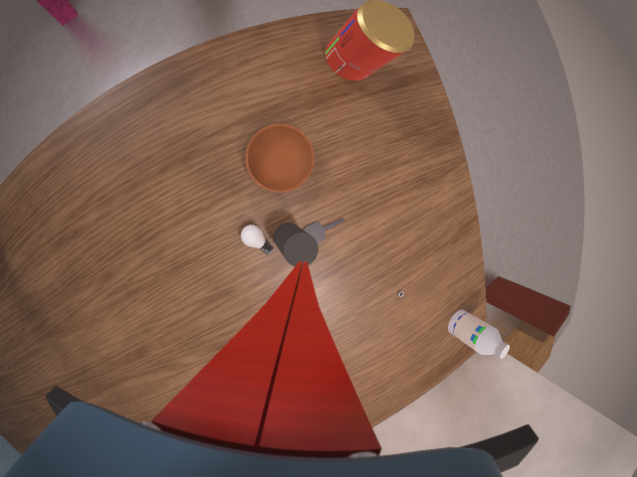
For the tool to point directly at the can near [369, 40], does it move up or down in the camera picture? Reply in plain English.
Move up in the image.

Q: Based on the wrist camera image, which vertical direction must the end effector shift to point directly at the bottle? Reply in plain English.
I'd say down.

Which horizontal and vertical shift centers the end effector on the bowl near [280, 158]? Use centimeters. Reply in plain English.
Roughly 4.0 cm to the left and 8.5 cm up.

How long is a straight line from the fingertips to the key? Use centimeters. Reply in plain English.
That's about 19.3 cm.

